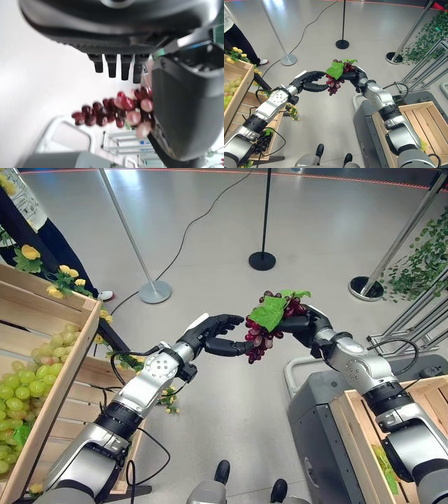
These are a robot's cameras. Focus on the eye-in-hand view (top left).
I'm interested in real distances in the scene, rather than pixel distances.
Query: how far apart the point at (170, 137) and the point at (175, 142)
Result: 0.4 centimetres
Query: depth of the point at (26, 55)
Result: 72.7 centimetres
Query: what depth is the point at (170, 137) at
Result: 7.9 centimetres
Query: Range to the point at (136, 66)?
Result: 14.2 centimetres
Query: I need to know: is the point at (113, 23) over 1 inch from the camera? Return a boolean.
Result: true
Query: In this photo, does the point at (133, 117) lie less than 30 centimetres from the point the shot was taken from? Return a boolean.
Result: true
